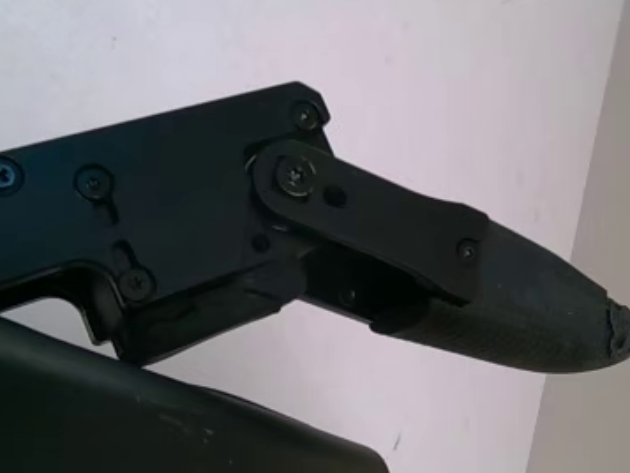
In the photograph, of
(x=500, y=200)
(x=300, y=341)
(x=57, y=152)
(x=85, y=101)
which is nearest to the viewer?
(x=57, y=152)

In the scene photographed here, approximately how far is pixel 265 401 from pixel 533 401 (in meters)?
0.308

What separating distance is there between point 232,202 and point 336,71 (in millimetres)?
241

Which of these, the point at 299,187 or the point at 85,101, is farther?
the point at 85,101

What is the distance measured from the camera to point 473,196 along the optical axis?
0.425 m

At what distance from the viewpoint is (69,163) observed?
77mm

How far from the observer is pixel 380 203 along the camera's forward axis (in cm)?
9.0

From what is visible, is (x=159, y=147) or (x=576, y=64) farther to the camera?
(x=576, y=64)

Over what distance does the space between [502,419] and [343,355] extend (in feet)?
0.652

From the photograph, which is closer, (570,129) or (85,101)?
(85,101)

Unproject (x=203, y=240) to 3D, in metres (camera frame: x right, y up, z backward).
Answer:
(-0.013, -0.001, -0.080)

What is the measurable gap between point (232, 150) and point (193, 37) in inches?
6.92

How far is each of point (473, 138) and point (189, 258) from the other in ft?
1.207

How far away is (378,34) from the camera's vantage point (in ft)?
1.124

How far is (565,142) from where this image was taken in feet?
1.819

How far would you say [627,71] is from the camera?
0.662 meters

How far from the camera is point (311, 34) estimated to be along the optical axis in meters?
0.300

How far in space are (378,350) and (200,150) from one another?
27.6 centimetres

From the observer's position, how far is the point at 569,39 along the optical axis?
558mm

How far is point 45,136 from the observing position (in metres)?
0.202

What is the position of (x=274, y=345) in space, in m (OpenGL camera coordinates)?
(-0.017, -0.045, -0.288)

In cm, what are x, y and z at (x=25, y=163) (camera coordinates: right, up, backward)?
(-3.1, 0.8, -7.5)

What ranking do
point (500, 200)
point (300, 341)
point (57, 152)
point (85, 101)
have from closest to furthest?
point (57, 152) < point (85, 101) < point (300, 341) < point (500, 200)
